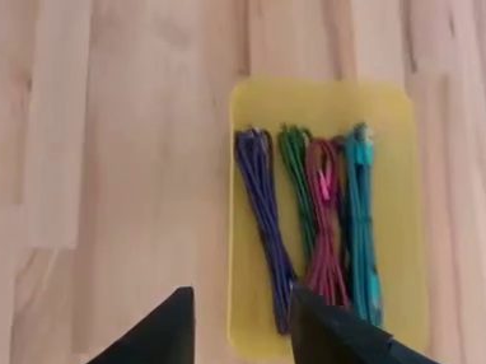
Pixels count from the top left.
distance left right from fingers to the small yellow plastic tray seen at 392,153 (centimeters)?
14.3 cm to the right
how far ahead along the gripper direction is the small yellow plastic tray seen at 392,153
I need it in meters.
0.250 m
